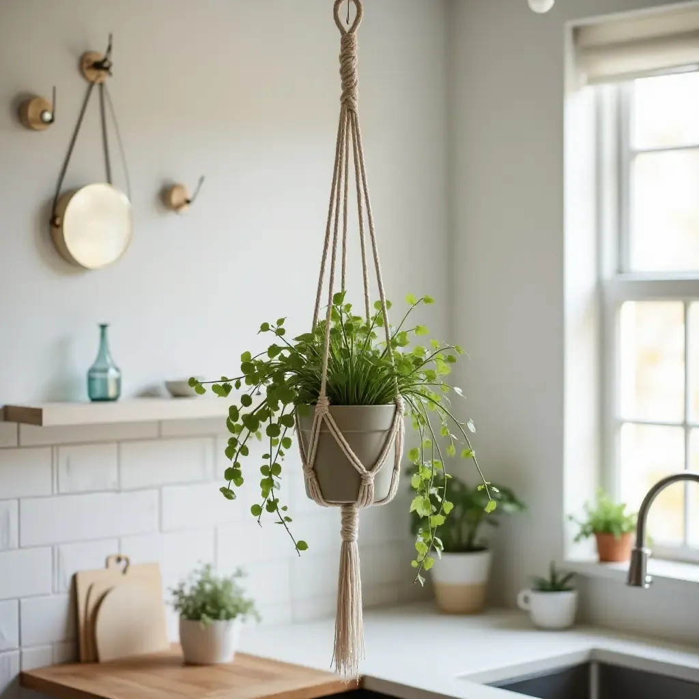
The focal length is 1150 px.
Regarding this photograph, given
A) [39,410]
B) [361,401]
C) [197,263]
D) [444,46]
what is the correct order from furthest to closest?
[444,46] → [197,263] → [39,410] → [361,401]

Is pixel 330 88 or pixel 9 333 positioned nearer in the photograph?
pixel 9 333

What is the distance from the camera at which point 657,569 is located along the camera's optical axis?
2.91 meters

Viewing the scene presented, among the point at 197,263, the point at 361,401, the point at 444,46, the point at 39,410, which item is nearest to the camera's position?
the point at 361,401

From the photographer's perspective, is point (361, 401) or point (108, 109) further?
point (108, 109)

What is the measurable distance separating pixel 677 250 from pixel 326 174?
96cm

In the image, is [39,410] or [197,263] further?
[197,263]

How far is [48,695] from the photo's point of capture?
2594 mm

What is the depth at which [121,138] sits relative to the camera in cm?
274

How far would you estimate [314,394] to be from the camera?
5.61 ft

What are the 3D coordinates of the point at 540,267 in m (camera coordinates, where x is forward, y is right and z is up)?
(3.16, 0.52, 0.22)

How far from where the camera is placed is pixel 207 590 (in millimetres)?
2660

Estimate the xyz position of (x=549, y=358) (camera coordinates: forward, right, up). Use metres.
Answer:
(3.14, 0.55, -0.03)

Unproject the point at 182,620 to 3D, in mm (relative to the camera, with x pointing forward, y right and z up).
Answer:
(2617, -379, -617)

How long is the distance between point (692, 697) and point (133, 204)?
1.72 metres

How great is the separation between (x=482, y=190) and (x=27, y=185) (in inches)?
52.6

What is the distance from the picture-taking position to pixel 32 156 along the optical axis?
2.60 meters

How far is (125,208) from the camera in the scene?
8.87 ft

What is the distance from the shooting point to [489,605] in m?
3.30

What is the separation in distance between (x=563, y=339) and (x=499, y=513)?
54 cm

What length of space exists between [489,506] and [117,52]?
5.09 ft

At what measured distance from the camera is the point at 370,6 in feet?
10.6

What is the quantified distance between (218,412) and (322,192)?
0.78 meters
